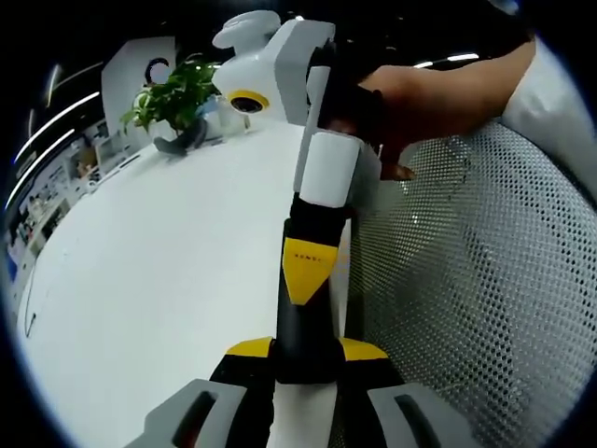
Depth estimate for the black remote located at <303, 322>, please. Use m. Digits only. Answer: 0.110
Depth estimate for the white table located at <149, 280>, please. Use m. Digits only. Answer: 0.156
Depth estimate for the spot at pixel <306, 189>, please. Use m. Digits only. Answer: 0.082
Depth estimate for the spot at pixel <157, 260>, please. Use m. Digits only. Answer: 0.176
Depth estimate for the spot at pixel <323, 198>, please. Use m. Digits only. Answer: 0.082
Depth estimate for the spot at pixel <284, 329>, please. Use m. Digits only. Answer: 0.109
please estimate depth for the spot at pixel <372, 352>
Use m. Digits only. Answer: 0.083
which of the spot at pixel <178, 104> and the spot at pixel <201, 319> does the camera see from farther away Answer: spot at pixel <178, 104>
